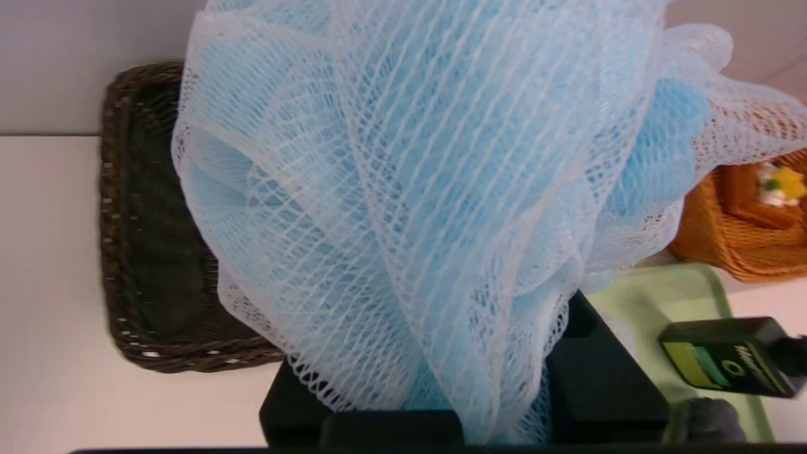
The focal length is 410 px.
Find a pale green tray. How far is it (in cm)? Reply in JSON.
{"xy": [657, 295], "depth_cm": 45.1}
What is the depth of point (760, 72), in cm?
39.9
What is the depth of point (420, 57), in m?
0.058
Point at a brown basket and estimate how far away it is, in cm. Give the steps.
Position in the image: (178, 335)
Opposite edges: (107, 88), (206, 371)
Size in the image = √((206 - 107)² + (371 - 88)²) = 300 px
True size ≈ 19.0 cm
Distance = focal length · true size / size in the image = 410 · 19.0 / 300 = 26.0 cm
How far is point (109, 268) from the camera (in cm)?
23.3
